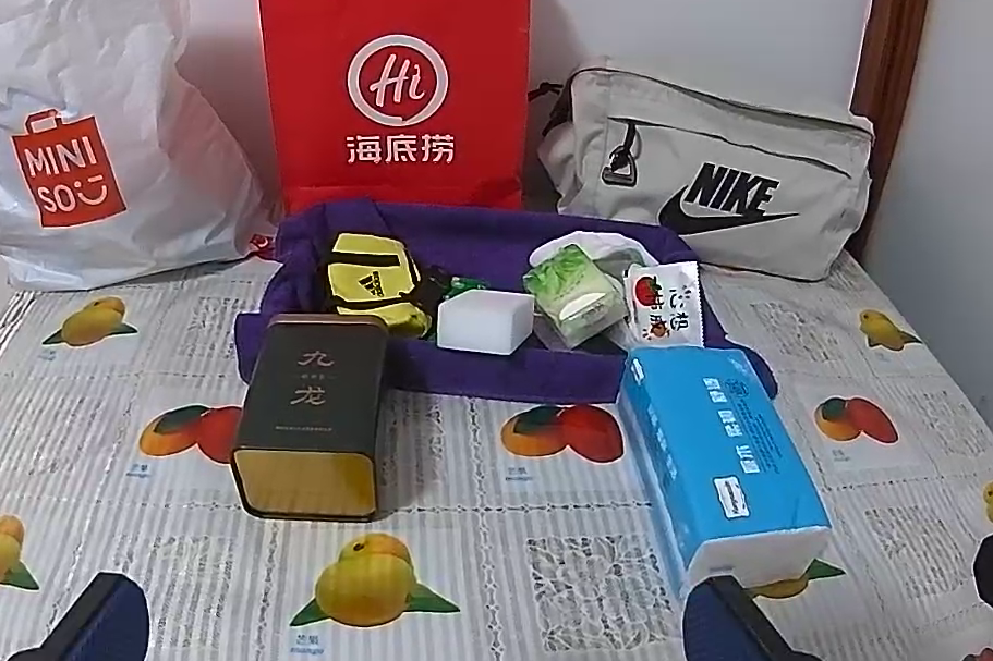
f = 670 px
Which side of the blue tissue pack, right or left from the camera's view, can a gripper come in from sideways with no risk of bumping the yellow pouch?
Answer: right
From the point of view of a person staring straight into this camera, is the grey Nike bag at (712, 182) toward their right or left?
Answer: left
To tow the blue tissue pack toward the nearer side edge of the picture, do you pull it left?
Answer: no
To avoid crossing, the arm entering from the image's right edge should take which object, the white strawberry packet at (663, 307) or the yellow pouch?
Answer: the white strawberry packet
